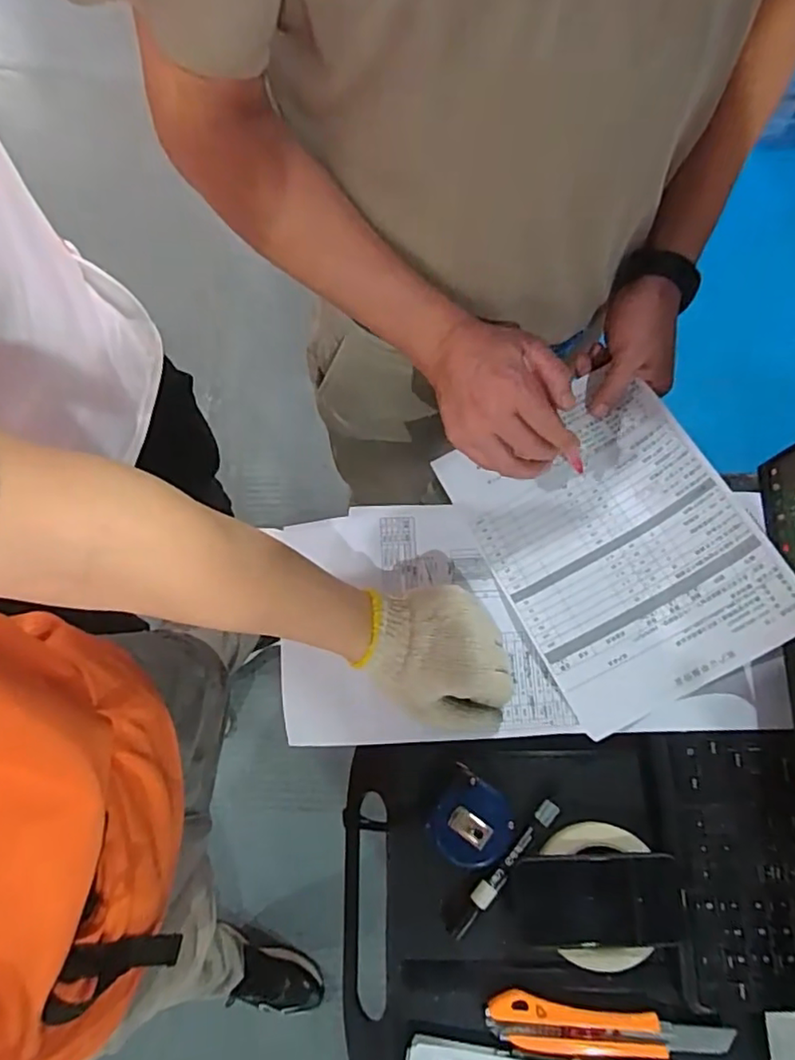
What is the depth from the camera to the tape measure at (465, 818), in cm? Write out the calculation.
Opposite edges: (495, 788), (448, 862)
Actual size parallel to the image plane ~ 7.2 cm
Size in pixels = sqrt((495 - 448)**2 + (862 - 788)**2) = 88 px
Focal length ~ 620 px
Distance = focal length * actual size / size in pixels = 620 * 7.2 / 88 = 50.7 cm
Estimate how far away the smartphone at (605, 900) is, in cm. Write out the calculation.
Opposite edges: (509, 904), (682, 899)
Actual size parallel to the image plane ~ 13.7 cm
Size in pixels = sqrt((682 - 509)**2 + (904 - 899)**2) = 173 px
Distance = focal length * actual size / size in pixels = 620 * 13.7 / 173 = 49.1 cm
